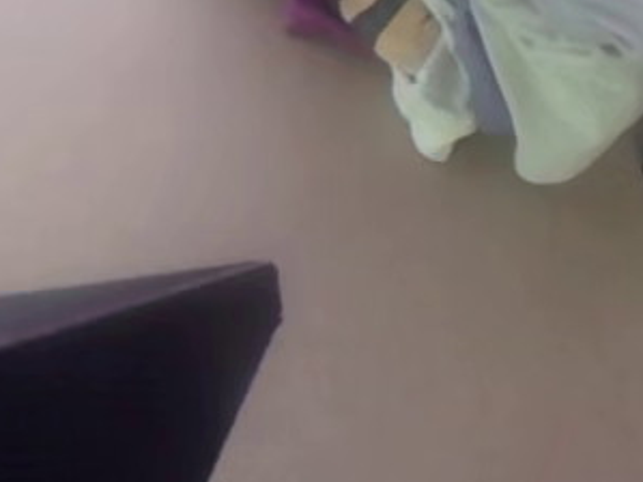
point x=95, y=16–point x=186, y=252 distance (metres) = 0.142
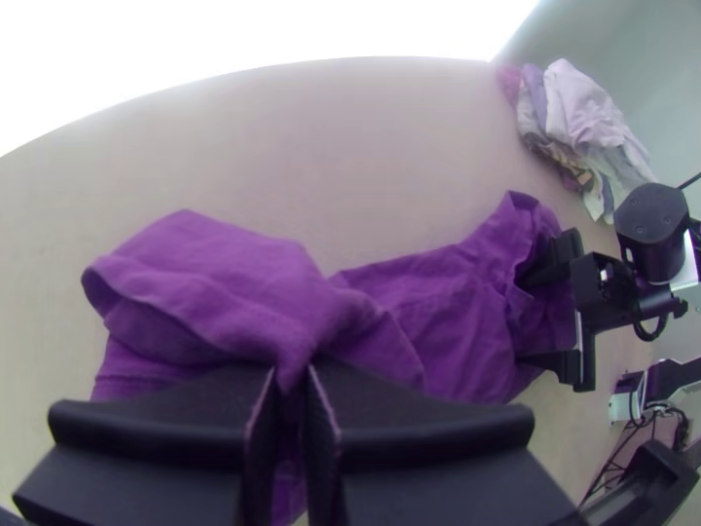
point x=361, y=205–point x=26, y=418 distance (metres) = 0.372
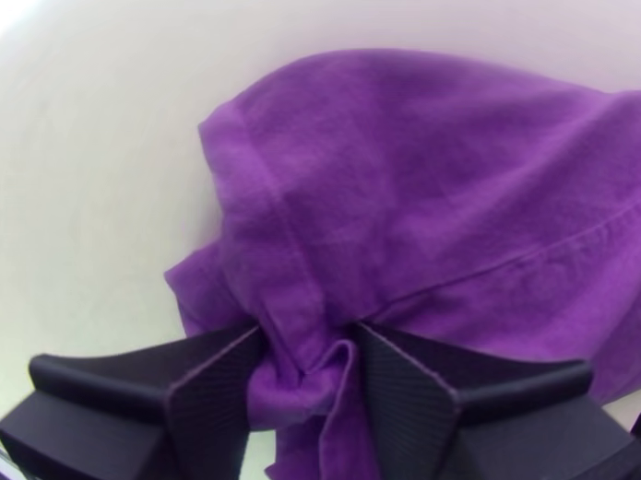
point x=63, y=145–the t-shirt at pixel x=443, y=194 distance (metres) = 0.201
